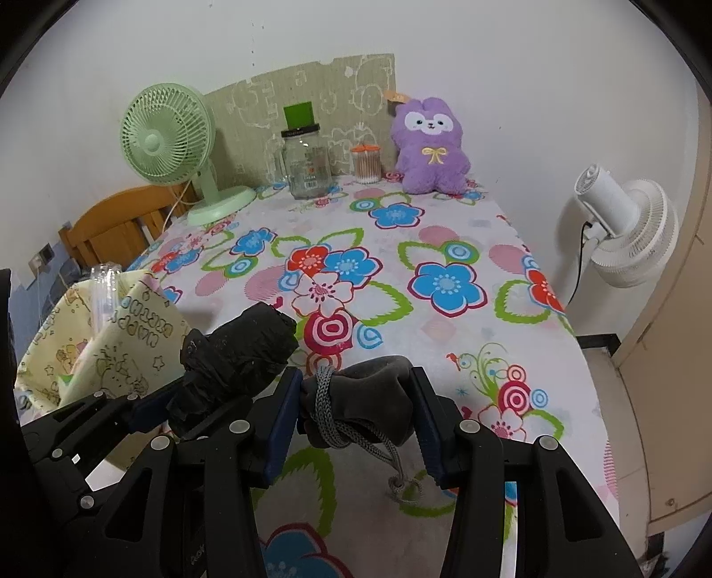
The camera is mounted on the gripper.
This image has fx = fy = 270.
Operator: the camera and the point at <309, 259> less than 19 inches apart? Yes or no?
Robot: Yes
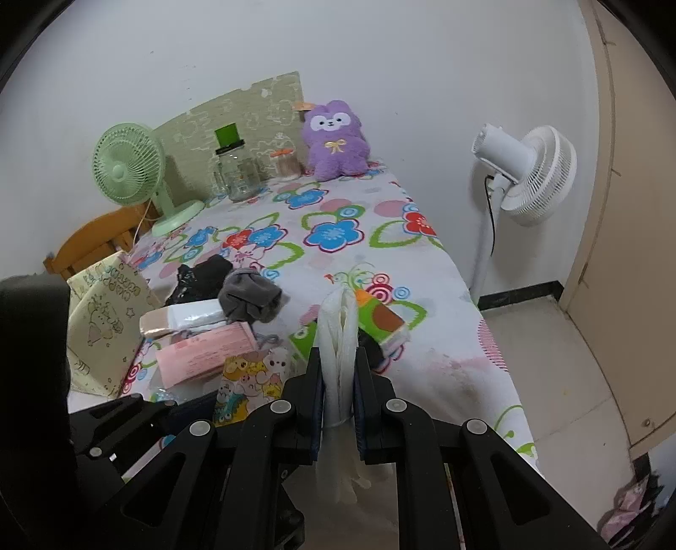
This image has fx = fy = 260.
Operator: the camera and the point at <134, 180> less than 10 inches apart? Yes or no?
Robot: No
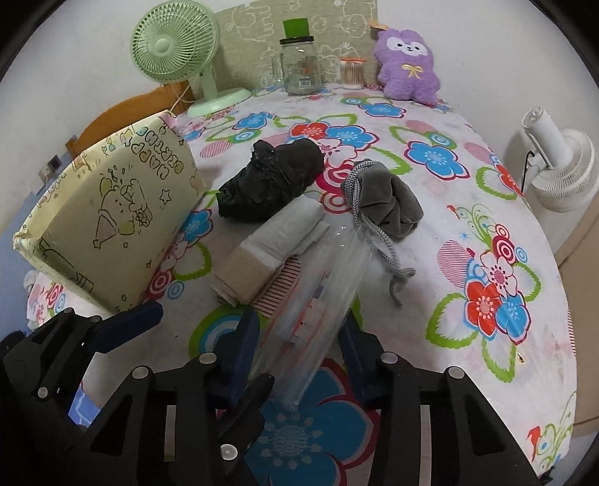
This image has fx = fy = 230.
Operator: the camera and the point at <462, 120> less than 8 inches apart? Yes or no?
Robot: No
